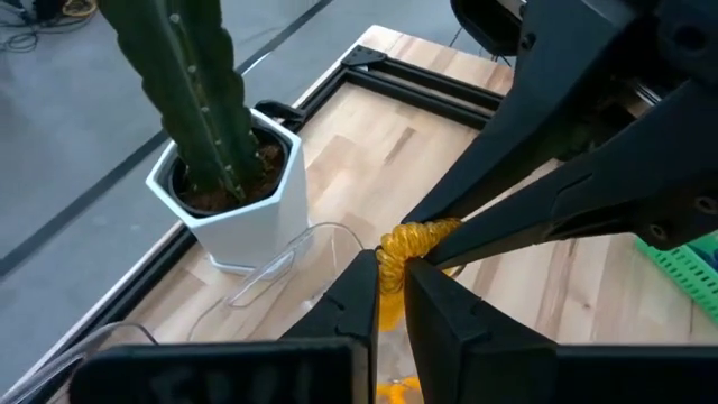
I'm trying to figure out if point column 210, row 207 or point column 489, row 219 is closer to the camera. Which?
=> Point column 489, row 219 is nearer.
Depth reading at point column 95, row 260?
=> Depth: 138.1 centimetres.
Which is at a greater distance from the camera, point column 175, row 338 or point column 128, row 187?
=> The farther one is point column 128, row 187.
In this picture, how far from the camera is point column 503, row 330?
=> Around 6.3 centimetres.
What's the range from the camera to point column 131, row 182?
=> 159.7 centimetres from the camera.
